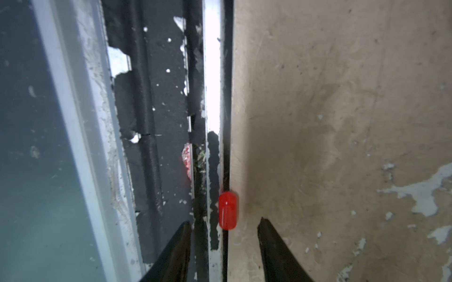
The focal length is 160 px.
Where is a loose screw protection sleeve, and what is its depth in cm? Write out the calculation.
Position in the image: (227, 210)
Edge pixels: (228, 191), (228, 230)
Size in pixels = 230 − 191 = 39 px
Real size ≈ 2.5 cm
Distance from the camera = focal length × real size ÷ size in pixels = 160 × 2.5 ÷ 39 = 10.3 cm
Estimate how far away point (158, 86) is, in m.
0.09
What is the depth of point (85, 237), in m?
0.11
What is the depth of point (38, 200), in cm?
10.0
